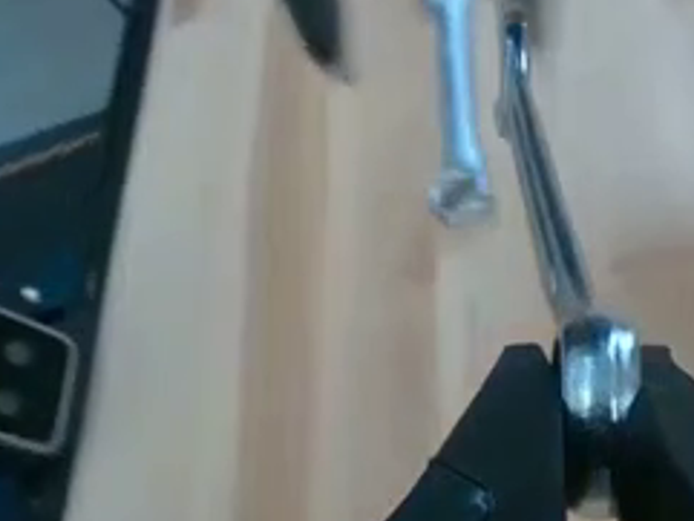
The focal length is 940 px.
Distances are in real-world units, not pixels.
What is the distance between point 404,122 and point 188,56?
0.433ft

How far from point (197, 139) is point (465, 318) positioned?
0.162 meters

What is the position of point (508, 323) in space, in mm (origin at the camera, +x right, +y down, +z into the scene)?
(49, 19, 283)

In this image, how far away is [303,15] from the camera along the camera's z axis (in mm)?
146

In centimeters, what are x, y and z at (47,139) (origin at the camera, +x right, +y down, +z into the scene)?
(-56.8, -23.9, 198.8)

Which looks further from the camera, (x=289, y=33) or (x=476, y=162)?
(x=289, y=33)

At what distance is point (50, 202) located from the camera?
1863 millimetres

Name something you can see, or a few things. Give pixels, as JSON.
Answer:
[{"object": "silver wrench", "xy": [548, 197]}]

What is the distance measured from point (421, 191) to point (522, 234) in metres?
0.046

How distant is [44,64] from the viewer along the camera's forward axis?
7.012ft

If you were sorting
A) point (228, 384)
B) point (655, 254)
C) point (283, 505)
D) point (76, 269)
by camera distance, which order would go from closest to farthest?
point (655, 254) < point (283, 505) < point (228, 384) < point (76, 269)

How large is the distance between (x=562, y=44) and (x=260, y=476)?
0.177 m

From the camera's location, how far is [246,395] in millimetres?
325

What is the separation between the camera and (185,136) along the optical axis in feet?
1.339

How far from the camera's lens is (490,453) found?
0.077 metres

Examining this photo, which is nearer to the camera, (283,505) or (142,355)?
(283,505)

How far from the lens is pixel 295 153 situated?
36.9cm

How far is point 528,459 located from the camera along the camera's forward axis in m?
0.075
